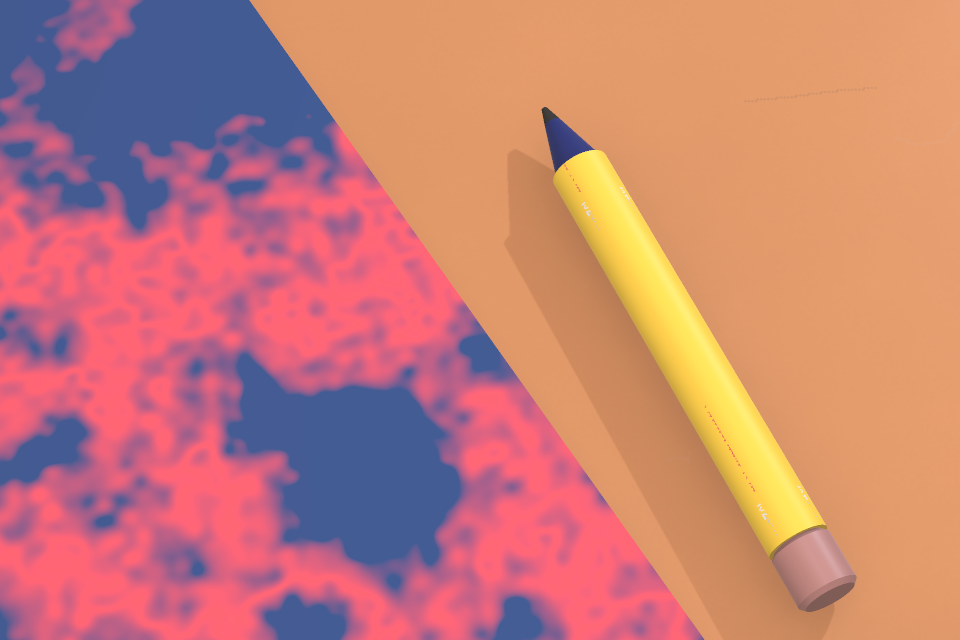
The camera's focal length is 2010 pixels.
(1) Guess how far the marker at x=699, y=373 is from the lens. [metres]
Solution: ~0.385 m
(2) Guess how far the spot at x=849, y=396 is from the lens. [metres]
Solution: ~0.395 m
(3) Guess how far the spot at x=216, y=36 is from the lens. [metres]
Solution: ~0.436 m
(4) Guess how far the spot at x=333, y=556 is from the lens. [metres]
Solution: ~0.380 m
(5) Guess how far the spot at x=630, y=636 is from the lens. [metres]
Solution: ~0.372 m
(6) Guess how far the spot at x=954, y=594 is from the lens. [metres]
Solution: ~0.376 m
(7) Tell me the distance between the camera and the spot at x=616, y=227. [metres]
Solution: ~0.400 m
